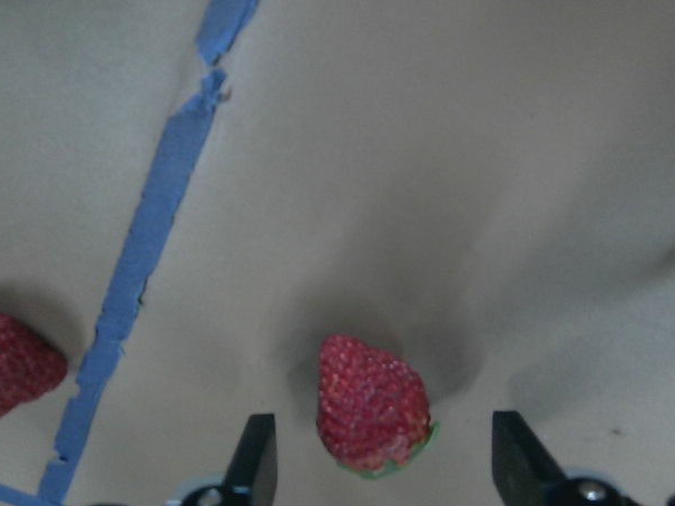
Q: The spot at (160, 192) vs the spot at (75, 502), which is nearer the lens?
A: The spot at (160, 192).
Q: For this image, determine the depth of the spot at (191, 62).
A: ~11.5 cm.
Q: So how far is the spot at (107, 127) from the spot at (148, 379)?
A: ~7.7 cm.
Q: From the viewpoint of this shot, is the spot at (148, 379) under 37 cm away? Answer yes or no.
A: Yes.
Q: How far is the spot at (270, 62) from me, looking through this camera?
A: ~11.4 cm.
